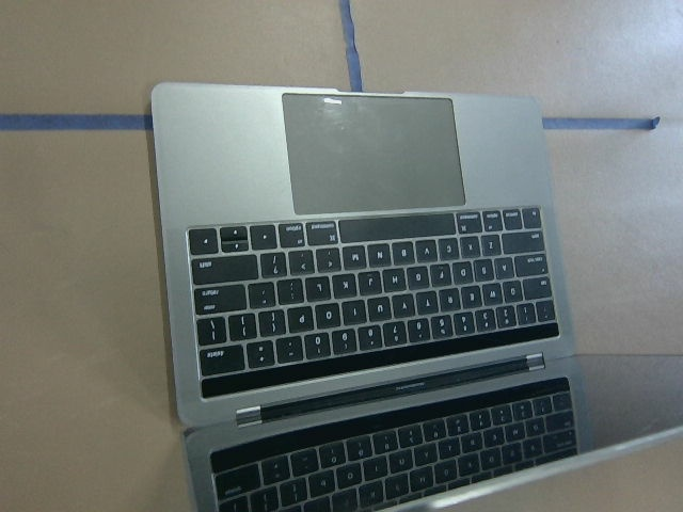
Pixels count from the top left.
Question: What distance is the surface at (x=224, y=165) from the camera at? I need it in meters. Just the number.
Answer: 0.322

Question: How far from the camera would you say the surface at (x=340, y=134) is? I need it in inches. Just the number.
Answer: 13.9

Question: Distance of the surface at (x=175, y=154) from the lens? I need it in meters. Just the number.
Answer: 0.313

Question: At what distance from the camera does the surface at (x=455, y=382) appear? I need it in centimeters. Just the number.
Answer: 36.1

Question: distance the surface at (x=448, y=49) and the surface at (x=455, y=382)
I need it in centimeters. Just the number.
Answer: 26.3

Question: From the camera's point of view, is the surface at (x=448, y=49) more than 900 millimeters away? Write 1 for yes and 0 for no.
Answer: 0

